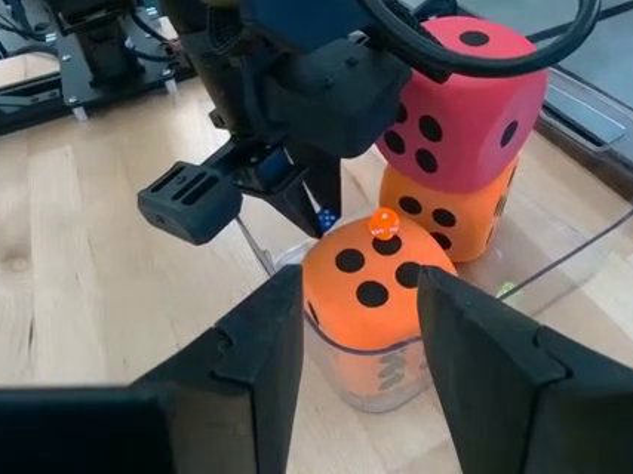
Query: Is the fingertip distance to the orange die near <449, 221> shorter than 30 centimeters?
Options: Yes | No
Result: Yes
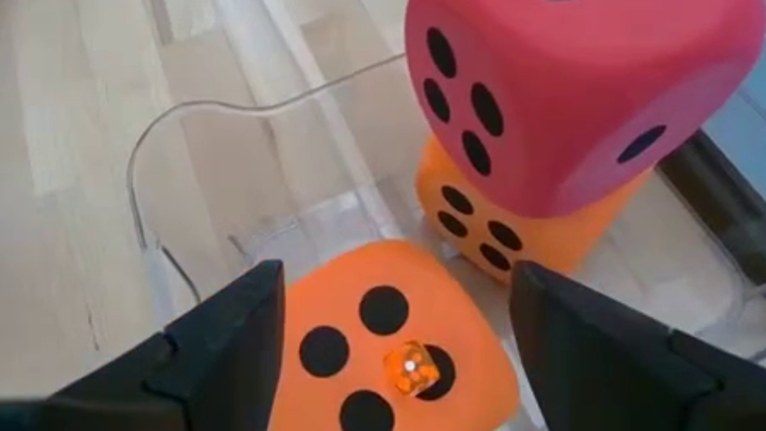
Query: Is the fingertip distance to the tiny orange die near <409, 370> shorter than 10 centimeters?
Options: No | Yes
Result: Yes
